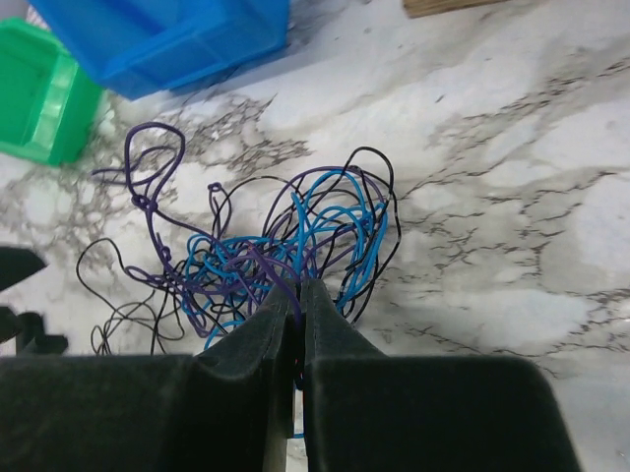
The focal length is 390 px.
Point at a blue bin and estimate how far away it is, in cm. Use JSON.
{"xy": [141, 48], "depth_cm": 26.2}
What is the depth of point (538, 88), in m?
0.176
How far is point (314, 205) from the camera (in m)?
0.227
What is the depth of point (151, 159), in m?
0.327
